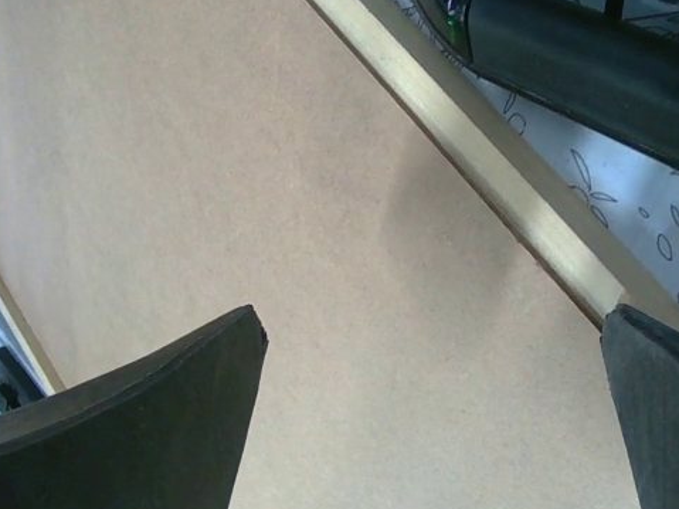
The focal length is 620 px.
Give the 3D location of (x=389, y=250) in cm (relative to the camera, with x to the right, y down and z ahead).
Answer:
(1.6, -0.1, 19.4)

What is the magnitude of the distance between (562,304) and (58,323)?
38.2 centimetres

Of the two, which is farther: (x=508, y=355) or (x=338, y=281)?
(x=338, y=281)

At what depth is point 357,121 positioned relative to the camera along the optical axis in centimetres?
18.7

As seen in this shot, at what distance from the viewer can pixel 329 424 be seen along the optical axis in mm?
247

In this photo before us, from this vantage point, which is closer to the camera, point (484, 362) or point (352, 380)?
point (484, 362)

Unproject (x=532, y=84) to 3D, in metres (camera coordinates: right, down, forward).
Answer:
(0.045, -0.040, 0.138)

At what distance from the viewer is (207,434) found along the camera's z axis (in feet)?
0.386

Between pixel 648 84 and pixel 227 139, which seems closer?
pixel 648 84

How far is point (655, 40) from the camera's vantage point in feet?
0.375

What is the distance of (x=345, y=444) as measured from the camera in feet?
0.798

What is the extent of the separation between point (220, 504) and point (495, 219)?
3.71 inches

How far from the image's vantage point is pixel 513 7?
131mm

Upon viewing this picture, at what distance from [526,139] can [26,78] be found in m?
0.306

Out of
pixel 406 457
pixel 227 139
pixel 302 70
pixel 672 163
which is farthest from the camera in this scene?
pixel 227 139

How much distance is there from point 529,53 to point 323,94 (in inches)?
3.03

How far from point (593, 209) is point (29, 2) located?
1.000ft

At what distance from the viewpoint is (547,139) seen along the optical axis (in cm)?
16.0

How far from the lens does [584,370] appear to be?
156 mm

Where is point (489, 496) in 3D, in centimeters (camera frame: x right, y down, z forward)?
(4.9, 7.9, 19.5)

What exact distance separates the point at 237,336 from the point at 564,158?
0.095m

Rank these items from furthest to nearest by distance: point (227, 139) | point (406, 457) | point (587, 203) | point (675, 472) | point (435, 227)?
point (227, 139)
point (406, 457)
point (435, 227)
point (587, 203)
point (675, 472)

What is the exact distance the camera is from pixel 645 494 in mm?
113
